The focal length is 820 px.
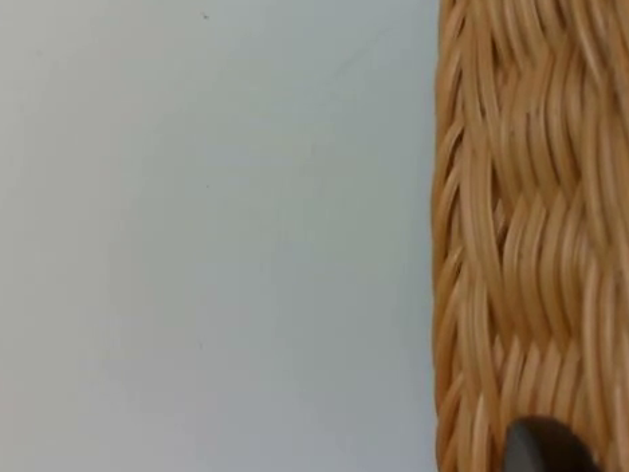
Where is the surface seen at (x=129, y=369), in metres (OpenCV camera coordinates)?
(-0.064, 0.046, 0.283)

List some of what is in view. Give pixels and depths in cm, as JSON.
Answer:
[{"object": "white counter", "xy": [132, 233], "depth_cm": 28.9}]

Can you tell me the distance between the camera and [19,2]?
0.282m

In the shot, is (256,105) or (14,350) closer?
(14,350)

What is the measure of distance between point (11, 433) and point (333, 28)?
0.651 feet

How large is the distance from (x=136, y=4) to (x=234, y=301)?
0.115 m

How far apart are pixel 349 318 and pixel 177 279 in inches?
2.86

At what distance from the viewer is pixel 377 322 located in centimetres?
33.3

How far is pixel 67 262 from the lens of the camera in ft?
0.911

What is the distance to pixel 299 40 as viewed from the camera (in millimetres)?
333

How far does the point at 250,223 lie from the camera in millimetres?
312

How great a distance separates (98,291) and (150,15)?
0.342ft

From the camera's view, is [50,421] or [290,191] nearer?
[50,421]

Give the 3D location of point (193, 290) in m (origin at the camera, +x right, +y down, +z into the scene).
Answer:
(-0.044, 0.020, 0.297)

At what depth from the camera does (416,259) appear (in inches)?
13.62

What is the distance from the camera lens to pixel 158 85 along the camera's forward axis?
302mm

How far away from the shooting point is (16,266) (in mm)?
270

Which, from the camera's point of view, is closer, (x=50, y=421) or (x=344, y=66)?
(x=50, y=421)
